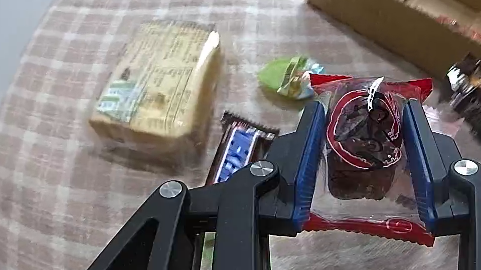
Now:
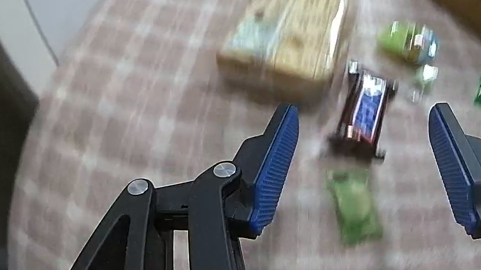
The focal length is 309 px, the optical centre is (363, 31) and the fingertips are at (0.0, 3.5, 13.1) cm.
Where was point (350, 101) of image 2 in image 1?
[216, 159]
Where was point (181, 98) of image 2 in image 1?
[74, 165]
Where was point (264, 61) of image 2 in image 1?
[125, 124]
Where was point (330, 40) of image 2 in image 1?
[192, 92]
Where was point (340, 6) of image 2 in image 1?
[203, 51]
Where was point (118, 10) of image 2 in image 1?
[24, 80]
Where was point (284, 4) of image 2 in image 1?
[148, 58]
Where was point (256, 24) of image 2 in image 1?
[123, 84]
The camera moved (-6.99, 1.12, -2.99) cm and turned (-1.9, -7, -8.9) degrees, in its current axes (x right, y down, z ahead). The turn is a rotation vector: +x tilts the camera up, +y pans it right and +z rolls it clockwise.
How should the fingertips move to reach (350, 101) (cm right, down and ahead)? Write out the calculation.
Match in image 1: (216, 159)
Lens distortion: too large to triangulate
Depth ~ 20.0 cm
Right of the camera ~ -0.9 cm
Down from the camera ~ 4.7 cm
From the fingertips = (right, down, depth) - fingertips = (-0.9, 4.7, 20.0) - (0.0, 3.5, 13.1) = (-0.9, 1.2, 6.9) cm
Between the fingers? no
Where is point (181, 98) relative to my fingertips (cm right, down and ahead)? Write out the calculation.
Match in image 1: (74, 165)
Lens distortion: too large to triangulate
Depth ~ 17.8 cm
Right of the camera ~ -12.2 cm
Down from the camera ~ 4.6 cm
From the fingertips = (right, down, depth) - fingertips = (-12.2, 4.6, 17.8) - (0.0, 3.5, 13.1) = (-12.2, 1.1, 4.7) cm
Between the fingers? no
